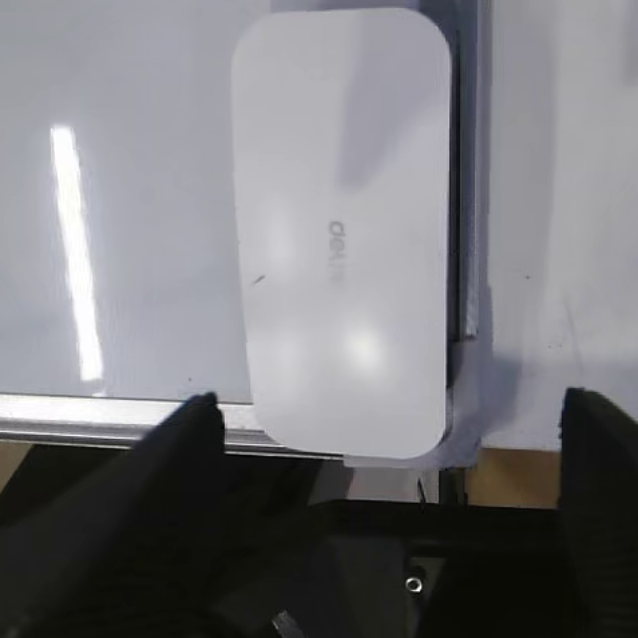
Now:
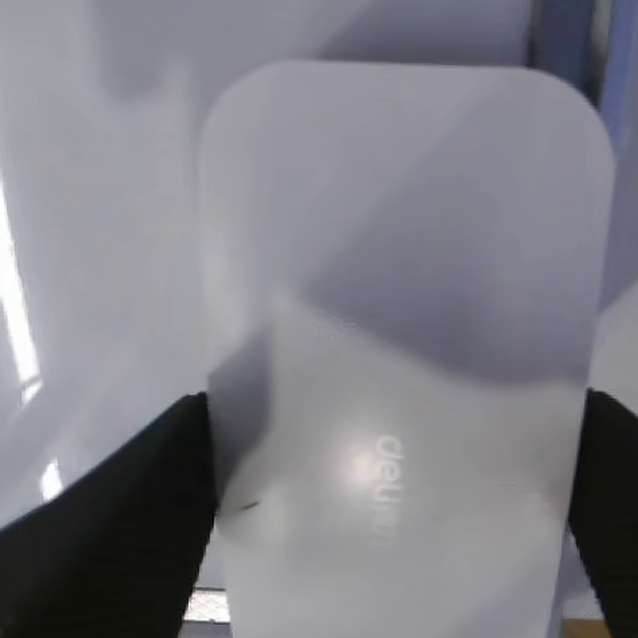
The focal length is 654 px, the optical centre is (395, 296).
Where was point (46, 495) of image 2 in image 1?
[120, 347]
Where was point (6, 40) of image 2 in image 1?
[119, 31]
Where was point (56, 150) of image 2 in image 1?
[144, 98]
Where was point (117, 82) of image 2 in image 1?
[182, 54]
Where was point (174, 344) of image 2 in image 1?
[210, 230]
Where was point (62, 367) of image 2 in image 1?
[138, 247]
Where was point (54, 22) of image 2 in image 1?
[148, 19]
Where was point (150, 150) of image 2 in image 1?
[200, 96]
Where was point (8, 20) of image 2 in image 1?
[122, 19]
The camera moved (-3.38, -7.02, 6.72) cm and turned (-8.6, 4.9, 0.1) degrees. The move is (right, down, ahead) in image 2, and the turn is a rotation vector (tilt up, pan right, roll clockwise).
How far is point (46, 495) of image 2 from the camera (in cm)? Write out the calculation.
Same point in image 1: (120, 347)
Lens distortion: small
With the camera's turn undone = (120, 347) rotated by (8.6, -4.9, -0.1) degrees = (52, 249)
Shift in y = 249 - 495 = -246 px
Pixels from centre = 249 - 296 = -47 px
Depth = (focal length * move down - pixels from centre * move ahead) / shift = (654 * (-7.02) - (-47) * 6.72) / (-246) = (-4591.08 - (-315.84)) / (-246) = -4275.24 / (-246) = 17.4 cm
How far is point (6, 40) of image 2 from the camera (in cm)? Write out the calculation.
Same point in image 1: (119, 31)
Lens distortion: small
With the camera's turn undone = (119, 31) rotated by (8.6, -4.9, -0.1) degrees = (24, -106)
Shift in y = -106 - 40 = -146 px
Pixels from centre = -106 - 296 = -402 px
Depth = (focal length * move down - pixels from centre * move ahead) / shift = (654 * (-7.02) - (-402) * 6.72) / (-146) = (-4591.08 - (-2701.44)) / (-146) = -1889.64 / (-146) = 12.9 cm
